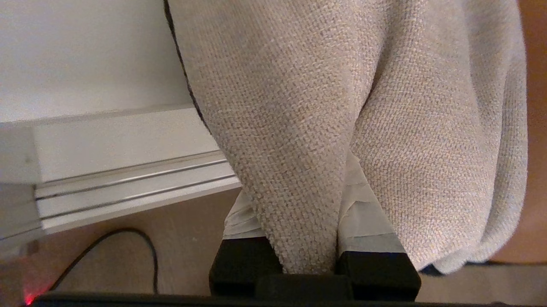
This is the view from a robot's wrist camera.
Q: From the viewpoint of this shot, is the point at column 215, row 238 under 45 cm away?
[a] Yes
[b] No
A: b
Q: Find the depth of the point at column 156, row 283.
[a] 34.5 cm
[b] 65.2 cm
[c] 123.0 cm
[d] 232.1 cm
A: b
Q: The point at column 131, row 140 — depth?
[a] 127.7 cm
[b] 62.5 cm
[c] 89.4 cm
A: b
